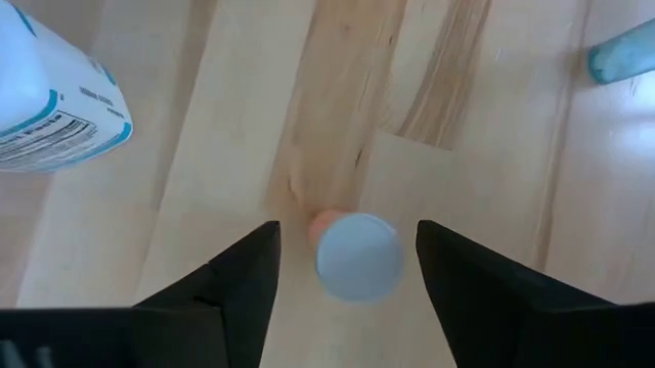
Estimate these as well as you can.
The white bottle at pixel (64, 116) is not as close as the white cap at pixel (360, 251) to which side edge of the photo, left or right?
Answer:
Right
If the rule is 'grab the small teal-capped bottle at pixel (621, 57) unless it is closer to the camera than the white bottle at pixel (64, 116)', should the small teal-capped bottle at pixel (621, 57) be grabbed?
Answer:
Yes
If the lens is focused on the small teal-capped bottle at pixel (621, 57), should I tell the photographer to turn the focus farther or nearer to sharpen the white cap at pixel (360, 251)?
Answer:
Nearer
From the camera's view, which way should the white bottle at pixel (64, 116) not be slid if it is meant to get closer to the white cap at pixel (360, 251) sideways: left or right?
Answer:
Left
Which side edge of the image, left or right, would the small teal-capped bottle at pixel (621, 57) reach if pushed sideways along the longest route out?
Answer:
Left
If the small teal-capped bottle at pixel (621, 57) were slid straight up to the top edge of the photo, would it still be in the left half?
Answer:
No
